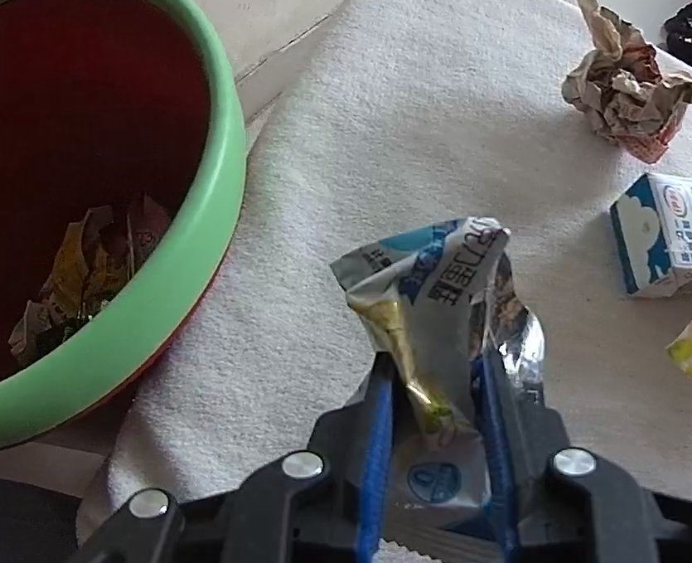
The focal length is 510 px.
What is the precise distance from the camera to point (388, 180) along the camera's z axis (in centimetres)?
22.7

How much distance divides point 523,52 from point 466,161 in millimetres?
104

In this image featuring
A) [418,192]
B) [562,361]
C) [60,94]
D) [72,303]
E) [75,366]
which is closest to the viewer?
[75,366]

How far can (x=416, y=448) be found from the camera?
11.1 centimetres

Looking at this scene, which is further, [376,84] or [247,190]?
[376,84]

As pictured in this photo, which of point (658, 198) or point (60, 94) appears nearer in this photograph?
point (658, 198)

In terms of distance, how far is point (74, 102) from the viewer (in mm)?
283

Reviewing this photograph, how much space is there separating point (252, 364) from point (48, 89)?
9.11 inches

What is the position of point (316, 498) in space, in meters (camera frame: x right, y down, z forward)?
(-0.006, 0.036, 0.080)

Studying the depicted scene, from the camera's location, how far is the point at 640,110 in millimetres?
212

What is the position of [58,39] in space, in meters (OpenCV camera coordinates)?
(-0.179, -0.135, 0.243)

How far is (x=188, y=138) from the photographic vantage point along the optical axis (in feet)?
0.880

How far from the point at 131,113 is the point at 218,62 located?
118mm

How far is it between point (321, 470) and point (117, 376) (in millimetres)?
103

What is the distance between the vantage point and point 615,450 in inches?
7.48

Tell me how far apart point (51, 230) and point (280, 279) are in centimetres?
27.9

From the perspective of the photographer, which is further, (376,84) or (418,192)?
(376,84)

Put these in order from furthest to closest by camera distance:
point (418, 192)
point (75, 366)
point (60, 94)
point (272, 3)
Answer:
point (272, 3) → point (60, 94) → point (418, 192) → point (75, 366)

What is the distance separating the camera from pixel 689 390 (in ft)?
0.669

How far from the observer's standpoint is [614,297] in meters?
0.219

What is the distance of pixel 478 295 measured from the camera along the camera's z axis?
0.369 ft

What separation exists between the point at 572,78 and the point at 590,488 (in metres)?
0.234

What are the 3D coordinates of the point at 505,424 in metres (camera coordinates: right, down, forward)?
(0.029, 0.027, 0.089)
